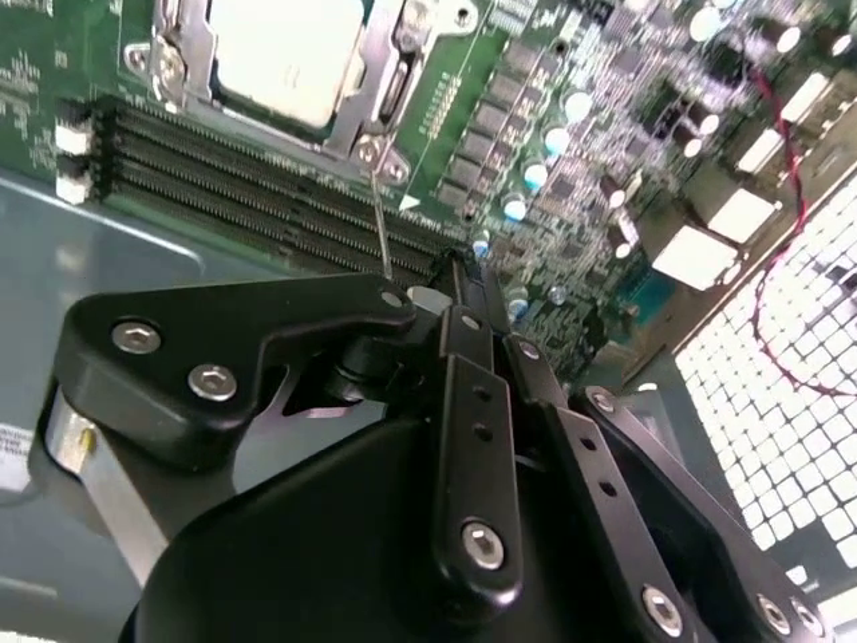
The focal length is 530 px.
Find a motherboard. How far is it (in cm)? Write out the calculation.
Location: (587, 144)
Edge pixels: (55, 190), (786, 190)
Size in pixels = 786 - 55 = 731 px
Actual size ~ 25.4 cm
Depth = focal length * actual size / size in pixels = 530 * 25.4 / 731 = 18.4 cm
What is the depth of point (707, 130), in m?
0.169
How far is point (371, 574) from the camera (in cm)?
6.2
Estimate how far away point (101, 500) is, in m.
0.072
